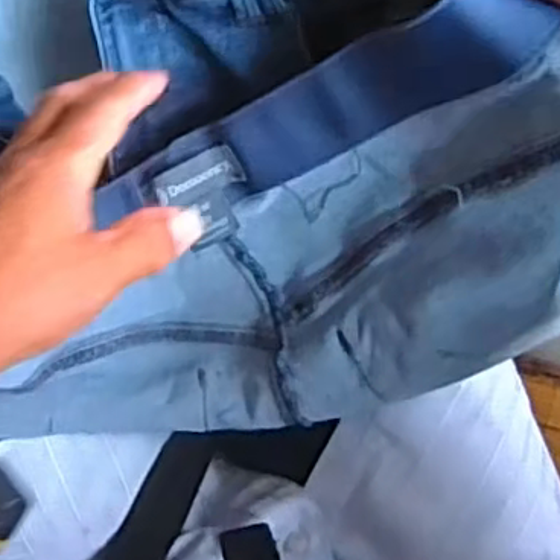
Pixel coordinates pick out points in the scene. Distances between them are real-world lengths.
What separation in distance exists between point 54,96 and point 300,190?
140 mm

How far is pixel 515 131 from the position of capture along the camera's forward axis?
38.9cm

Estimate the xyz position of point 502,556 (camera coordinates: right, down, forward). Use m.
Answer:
(0.113, 0.141, 0.491)

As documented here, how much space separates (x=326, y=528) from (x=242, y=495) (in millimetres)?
57

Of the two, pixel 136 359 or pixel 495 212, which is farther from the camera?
pixel 136 359

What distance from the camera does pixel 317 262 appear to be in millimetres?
481

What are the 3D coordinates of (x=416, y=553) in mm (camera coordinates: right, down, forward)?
(68, 140, 486)

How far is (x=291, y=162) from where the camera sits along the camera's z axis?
0.446 metres

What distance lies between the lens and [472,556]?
0.488 metres

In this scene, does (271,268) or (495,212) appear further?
(271,268)

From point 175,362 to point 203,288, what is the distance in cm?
4.7

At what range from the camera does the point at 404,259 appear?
453 millimetres

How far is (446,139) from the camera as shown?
0.414m

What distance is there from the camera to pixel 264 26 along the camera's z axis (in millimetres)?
455

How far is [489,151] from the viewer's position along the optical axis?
1.313 feet

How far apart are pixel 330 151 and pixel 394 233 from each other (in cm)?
5.4

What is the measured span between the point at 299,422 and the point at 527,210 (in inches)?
6.62

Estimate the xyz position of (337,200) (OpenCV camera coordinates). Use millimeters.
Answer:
(29, -43, 463)

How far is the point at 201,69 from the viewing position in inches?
18.49

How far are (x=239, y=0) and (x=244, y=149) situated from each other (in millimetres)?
78

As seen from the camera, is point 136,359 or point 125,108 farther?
point 136,359
